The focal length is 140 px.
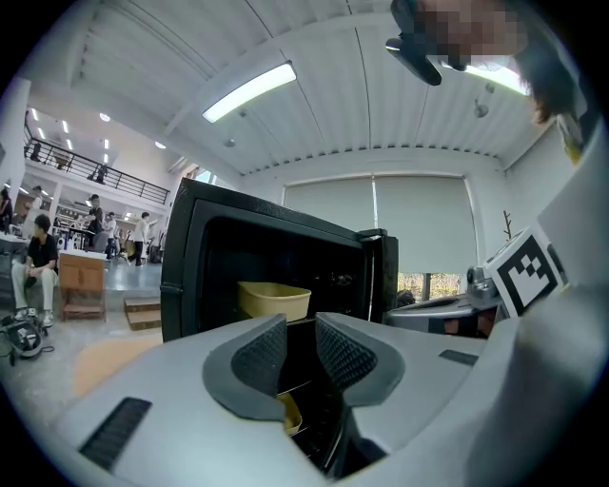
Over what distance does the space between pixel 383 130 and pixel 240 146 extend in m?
2.21

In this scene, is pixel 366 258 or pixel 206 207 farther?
pixel 366 258

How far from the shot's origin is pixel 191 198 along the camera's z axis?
0.11 meters

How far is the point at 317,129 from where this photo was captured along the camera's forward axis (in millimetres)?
1686

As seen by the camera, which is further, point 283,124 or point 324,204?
point 324,204

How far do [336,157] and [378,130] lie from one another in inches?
29.81

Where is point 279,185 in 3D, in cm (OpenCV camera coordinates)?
(-43.6, -104.9, 252.8)

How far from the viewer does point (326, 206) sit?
2.22m

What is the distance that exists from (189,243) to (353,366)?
0.523 ft

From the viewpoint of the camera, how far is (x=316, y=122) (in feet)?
5.11

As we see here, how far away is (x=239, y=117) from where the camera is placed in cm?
146.0

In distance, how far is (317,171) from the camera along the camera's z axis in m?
2.22

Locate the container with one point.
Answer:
(273,300)

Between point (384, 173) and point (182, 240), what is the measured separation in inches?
92.62

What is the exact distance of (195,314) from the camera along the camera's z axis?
0.369 ft

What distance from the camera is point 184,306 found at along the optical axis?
0.10 m

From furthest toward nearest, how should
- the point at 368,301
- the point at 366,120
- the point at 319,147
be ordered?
1. the point at 319,147
2. the point at 366,120
3. the point at 368,301

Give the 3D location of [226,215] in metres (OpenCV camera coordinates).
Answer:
(-0.077, -0.028, 0.135)
